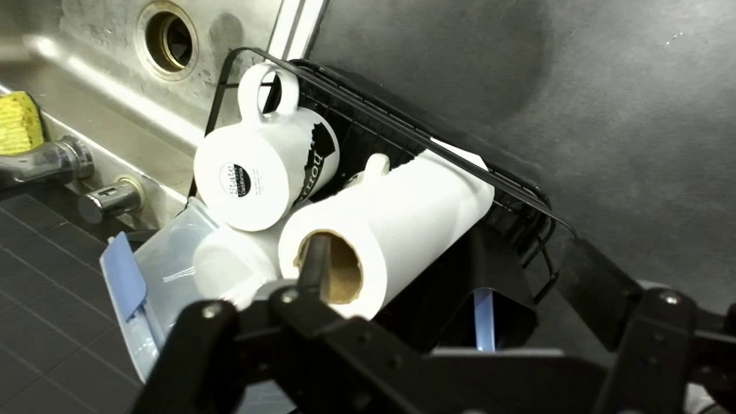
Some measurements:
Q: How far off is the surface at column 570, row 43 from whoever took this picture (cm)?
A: 36.2
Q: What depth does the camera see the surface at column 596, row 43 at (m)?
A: 0.356
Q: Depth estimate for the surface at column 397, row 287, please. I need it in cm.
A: 20.9
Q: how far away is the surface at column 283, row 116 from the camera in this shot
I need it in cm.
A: 36.4
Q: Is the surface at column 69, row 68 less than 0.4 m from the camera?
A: no
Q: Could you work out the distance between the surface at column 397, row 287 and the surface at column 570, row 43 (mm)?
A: 285
